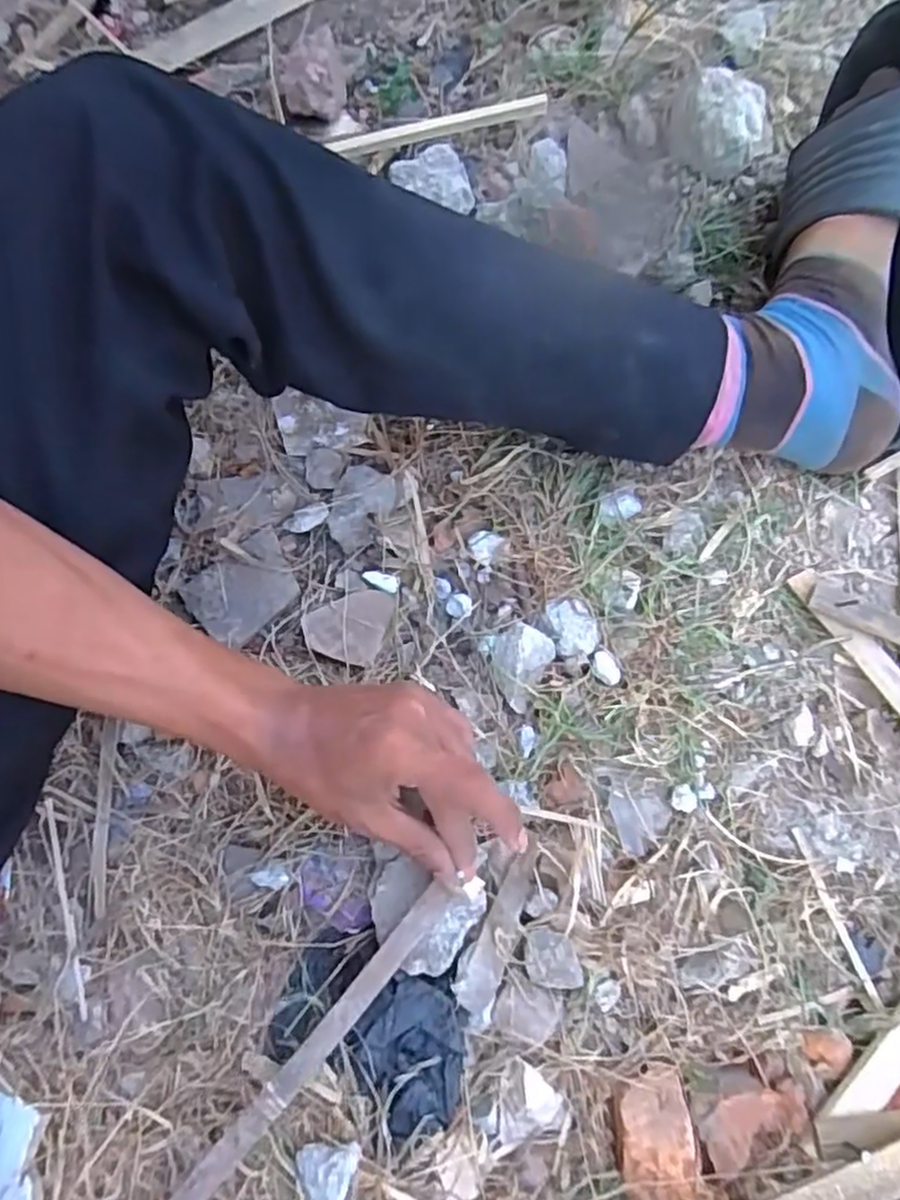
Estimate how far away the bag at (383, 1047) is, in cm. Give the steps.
Endpoints: (271, 1020), (460, 1099)
Real size ≈ 10.7 cm
Apparent size = √((460 − 271)² + (1099 − 1020)²) = 205 px
Focal length ≈ 700 px
Depth = focal length × real size / apparent size = 700 × 10.7 / 205 = 36.5 cm
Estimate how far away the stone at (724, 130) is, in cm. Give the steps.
Endpoints: (720, 66), (720, 181)
Real size ≈ 9.1 cm
Apparent size = 181 − 66 = 115 px
Depth = focal length × real size / apparent size = 700 × 9.1 / 115 = 55.4 cm
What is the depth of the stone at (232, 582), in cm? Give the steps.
Endpoints: (186, 612), (280, 545)
Real size ≈ 7.6 cm
Apparent size = √((280 − 186)² + (612 − 545)²) = 115 px
Depth = focal length × real size / apparent size = 700 × 7.6 / 115 = 46.3 cm
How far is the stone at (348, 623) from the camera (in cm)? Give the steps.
Endpoints: (300, 621), (391, 621)
Real size ≈ 5.9 cm
Apparent size = 391 − 300 = 91 px
Depth = focal length × real size / apparent size = 700 × 5.9 / 91 = 45.4 cm
